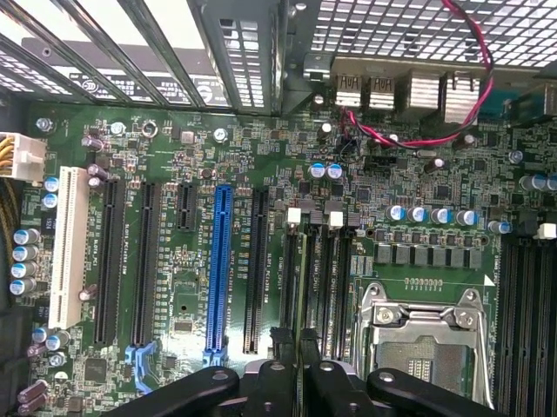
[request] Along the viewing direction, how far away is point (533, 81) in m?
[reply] ~0.170 m
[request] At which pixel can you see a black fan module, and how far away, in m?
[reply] not in frame
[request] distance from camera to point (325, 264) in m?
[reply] ~0.191 m
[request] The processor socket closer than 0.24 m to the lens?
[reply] yes
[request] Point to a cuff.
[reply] no cuff in view
